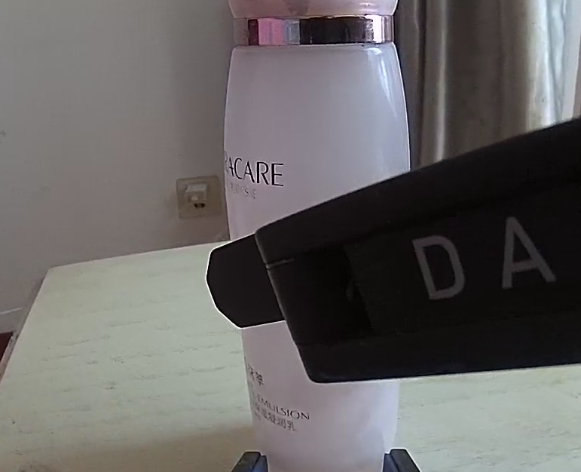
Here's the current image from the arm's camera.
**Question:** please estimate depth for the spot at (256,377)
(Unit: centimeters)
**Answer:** 14.4cm

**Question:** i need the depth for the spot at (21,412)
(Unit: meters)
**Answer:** 0.204m

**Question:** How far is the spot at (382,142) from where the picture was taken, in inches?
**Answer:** 5.1in

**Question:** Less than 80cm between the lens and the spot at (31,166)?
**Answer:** no

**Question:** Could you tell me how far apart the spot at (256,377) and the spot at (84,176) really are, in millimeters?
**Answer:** 1111mm

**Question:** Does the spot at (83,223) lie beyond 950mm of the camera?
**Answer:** yes

